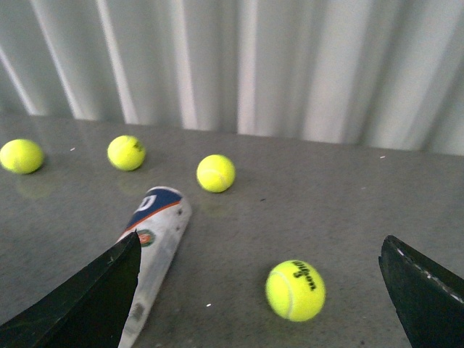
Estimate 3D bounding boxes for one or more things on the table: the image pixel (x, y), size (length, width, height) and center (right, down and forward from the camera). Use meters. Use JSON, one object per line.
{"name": "yellow tennis ball", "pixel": [296, 291], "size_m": [0.059, 0.059, 0.063], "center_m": [0.072, 0.144, 0.332]}

